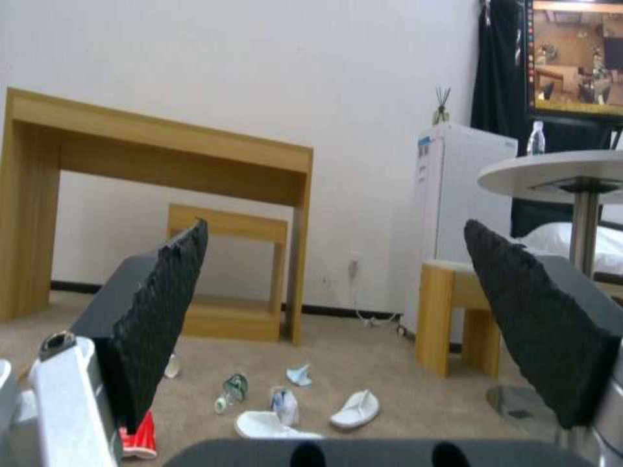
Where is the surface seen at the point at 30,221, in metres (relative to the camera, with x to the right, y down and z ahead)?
(-1.404, -0.047, 1.555)

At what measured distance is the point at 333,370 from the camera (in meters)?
1.44

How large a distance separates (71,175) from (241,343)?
4.806 feet

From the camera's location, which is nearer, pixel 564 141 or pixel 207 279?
pixel 207 279

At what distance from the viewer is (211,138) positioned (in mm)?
1577

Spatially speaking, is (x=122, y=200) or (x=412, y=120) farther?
(x=412, y=120)

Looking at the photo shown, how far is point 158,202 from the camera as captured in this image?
214.2 centimetres

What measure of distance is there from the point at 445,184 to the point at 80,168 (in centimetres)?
211.3

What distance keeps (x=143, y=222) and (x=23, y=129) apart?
0.77 m

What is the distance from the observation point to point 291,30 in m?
2.32

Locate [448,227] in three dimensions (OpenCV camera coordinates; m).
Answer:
(0.824, -0.030, 1.886)

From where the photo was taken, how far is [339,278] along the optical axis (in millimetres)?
2408

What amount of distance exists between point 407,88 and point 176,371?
226.8 cm

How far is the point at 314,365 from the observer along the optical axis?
1457 millimetres

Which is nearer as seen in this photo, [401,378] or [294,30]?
[401,378]

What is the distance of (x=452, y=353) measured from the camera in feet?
6.33

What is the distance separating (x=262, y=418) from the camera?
3.012ft

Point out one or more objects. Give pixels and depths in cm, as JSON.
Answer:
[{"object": "small bottle", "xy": [232, 390], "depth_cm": 105.9}]
